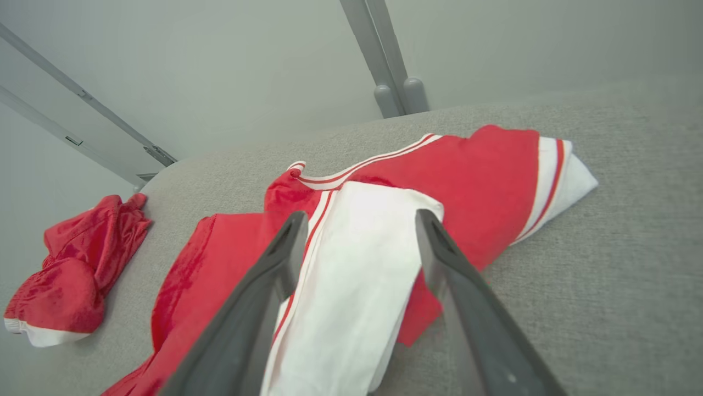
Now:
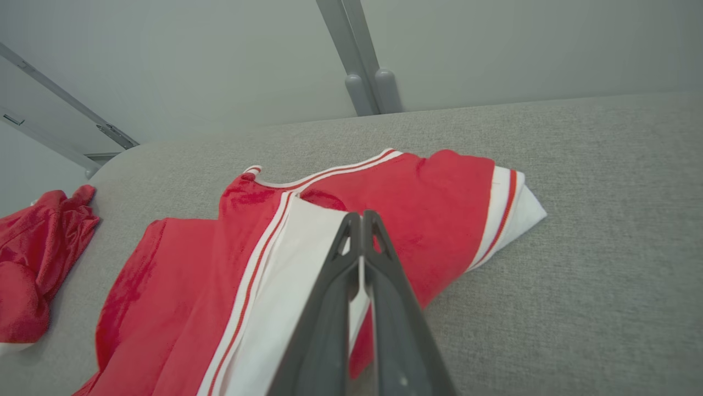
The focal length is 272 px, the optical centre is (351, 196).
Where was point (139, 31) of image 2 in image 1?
[185, 57]
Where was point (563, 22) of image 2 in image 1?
[594, 18]
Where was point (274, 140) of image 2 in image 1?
[312, 142]
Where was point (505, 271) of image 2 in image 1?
[559, 242]
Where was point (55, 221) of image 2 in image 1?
[113, 221]
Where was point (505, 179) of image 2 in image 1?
[551, 147]
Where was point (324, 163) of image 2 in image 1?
[363, 157]
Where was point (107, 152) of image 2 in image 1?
[152, 173]
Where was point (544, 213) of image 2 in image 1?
[594, 182]
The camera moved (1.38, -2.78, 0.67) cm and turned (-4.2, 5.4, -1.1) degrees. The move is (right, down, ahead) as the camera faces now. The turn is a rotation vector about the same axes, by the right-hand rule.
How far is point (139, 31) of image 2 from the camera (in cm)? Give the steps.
In image 1: (185, 57)
Lens distortion: too large to triangulate
Depth by eye ≈ 58.8 cm
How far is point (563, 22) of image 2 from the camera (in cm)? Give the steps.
In image 1: (594, 18)
Lens distortion: too large to triangulate
Depth by eye ≈ 38.4 cm
